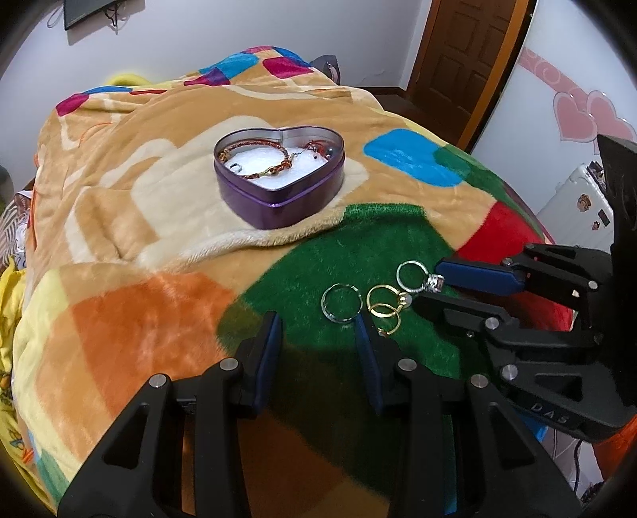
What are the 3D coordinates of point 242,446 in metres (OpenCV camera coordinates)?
(-0.030, 0.073, 0.071)

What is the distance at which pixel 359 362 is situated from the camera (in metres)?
0.111

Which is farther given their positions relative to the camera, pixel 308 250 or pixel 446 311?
pixel 308 250

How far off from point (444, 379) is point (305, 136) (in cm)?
19.9

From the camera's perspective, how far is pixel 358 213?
0.504 ft

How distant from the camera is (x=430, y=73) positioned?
138.8 cm

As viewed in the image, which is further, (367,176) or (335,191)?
(367,176)

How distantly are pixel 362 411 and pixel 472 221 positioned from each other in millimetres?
161

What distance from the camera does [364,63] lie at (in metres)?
1.400

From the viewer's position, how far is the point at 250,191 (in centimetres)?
13.9

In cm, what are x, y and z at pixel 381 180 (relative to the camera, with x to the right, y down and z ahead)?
(5.2, -6.4, 19.4)

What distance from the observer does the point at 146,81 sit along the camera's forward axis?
75.9cm

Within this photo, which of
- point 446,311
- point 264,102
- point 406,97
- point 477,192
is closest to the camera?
point 446,311

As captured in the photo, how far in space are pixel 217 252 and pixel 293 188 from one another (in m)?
0.060

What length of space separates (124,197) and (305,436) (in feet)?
0.727

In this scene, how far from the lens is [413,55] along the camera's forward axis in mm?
1405

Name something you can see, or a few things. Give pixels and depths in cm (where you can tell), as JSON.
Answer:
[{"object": "plain silver band", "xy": [340, 303]}, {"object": "large stone", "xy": [434, 283], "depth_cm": 13.4}, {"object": "patchwork fleece blanket", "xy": [159, 222], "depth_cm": 15.4}, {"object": "wooden door", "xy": [470, 59]}, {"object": "braided bracelet", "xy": [264, 157]}, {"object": "purple heart-shaped tin", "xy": [278, 199], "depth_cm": 13.6}]

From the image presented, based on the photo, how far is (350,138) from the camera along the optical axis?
23.2 cm
